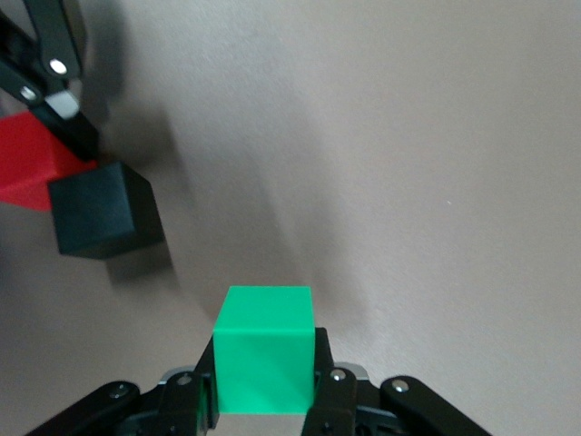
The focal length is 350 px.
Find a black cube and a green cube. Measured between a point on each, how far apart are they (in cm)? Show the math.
Black cube: at (104, 212), depth ≈ 15.3 cm
Green cube: at (265, 350), depth ≈ 11.4 cm
Difference in the image plane ≈ 8.6 cm
Depth difference = 15.3 - 11.4 = 3.9 cm
Total distance = √(difference in the image plane² + depth difference²) = √(8.6² + 3.9²) = 9.4 cm
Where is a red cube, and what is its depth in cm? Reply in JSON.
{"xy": [32, 168], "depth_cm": 15.2}
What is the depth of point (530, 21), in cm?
19.7
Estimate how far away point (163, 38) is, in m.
0.20
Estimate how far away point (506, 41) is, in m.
0.20
